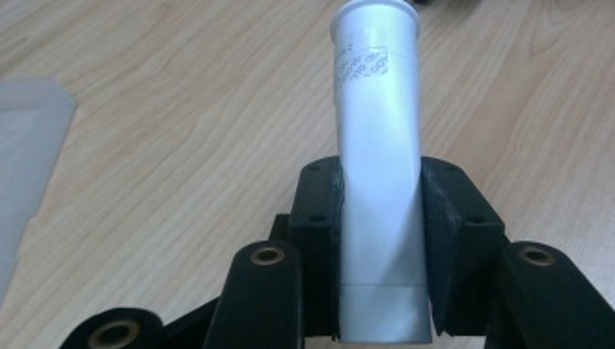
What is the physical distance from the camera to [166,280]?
174 mm

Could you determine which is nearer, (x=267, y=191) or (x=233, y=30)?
(x=267, y=191)

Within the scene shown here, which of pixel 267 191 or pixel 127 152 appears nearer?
pixel 267 191

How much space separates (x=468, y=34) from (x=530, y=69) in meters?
0.041

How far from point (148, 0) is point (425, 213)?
266 mm

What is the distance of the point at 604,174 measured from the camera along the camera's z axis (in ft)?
0.570

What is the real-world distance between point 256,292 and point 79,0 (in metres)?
0.306

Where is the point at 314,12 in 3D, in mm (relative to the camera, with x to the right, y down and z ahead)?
(5, -103, 257)

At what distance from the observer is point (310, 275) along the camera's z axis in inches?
3.10

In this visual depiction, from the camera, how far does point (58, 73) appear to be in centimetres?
25.5

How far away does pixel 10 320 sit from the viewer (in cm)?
17.5

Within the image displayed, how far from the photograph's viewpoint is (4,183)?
214mm

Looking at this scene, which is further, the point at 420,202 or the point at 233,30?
the point at 233,30

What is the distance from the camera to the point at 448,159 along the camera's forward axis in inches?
7.37

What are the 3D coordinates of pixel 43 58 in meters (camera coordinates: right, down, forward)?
(-0.163, -0.072, 0.264)

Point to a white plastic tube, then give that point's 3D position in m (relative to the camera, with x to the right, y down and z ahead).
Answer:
[377,152], at (0.017, -0.005, 0.095)

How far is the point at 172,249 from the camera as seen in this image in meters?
0.182

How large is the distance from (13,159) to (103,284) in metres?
0.097
